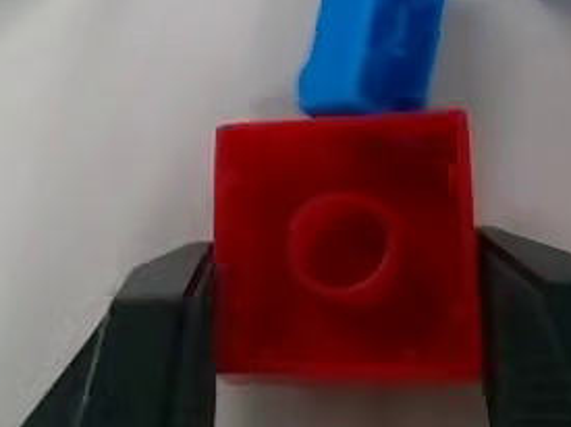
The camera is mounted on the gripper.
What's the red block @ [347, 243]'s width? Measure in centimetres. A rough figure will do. 3 cm
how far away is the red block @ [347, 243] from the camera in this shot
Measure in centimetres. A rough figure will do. 9 cm
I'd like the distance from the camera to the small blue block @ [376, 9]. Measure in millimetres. 110 mm
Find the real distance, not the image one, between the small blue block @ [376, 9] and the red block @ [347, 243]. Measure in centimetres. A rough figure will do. 3 cm
